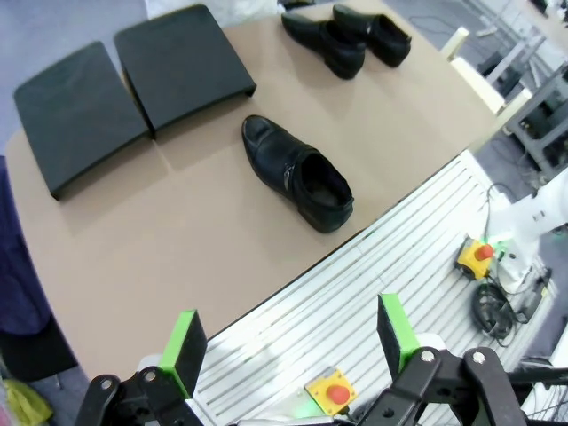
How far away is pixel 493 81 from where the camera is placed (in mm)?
2080

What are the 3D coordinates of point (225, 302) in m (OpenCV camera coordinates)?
(-0.098, 0.137, 0.509)

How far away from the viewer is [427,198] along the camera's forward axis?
32.01 inches

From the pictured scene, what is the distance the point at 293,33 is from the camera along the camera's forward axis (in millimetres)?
722

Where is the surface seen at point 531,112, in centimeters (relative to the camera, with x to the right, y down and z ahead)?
(194.9, -84.3, 193.2)

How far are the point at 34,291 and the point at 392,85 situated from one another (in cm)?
123.5

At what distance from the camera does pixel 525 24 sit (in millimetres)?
2502

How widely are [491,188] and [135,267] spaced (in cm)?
99.4

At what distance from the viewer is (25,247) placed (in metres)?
0.804

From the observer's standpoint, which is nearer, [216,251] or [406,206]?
[216,251]

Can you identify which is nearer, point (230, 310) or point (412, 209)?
point (230, 310)

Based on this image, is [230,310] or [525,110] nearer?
[230,310]

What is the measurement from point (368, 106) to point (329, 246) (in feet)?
1.169

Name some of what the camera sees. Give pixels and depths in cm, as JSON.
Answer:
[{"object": "stand", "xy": [181, 67], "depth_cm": 54.6}]

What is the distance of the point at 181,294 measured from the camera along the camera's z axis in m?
0.500

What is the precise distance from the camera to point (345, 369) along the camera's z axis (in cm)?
63.6

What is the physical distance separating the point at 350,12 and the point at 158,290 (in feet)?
2.732

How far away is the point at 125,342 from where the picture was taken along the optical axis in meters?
0.455
